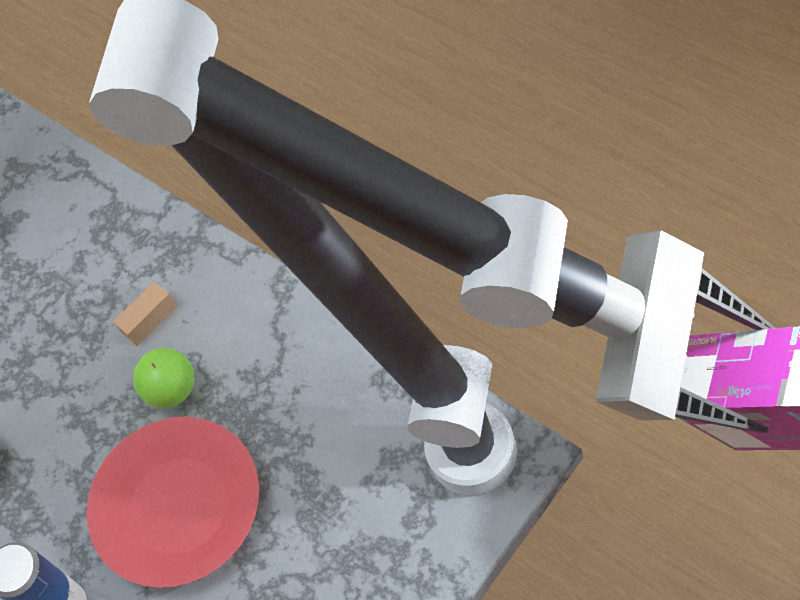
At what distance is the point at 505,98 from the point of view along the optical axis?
2.824 meters

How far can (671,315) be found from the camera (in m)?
1.195

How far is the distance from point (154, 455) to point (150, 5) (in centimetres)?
71.8

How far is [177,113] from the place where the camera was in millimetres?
991

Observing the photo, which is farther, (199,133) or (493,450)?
(493,450)

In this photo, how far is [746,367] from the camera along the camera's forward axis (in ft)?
4.189

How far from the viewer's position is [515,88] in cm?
282.9

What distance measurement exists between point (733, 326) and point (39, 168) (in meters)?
1.211

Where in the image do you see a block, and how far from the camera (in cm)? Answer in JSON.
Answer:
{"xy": [145, 313], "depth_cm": 167.7}

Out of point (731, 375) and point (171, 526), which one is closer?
point (731, 375)

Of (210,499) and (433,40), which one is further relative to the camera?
(433,40)

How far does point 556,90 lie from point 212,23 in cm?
184.4

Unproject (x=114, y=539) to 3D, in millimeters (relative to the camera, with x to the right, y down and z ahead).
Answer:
(-288, 241, 1584)

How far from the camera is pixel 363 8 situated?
2976 millimetres

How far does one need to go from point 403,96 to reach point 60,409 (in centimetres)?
133.7

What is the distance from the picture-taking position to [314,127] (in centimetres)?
103.9

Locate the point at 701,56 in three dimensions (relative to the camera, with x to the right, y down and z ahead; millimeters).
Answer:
(534, -431, 2786)

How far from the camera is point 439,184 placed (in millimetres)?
1083
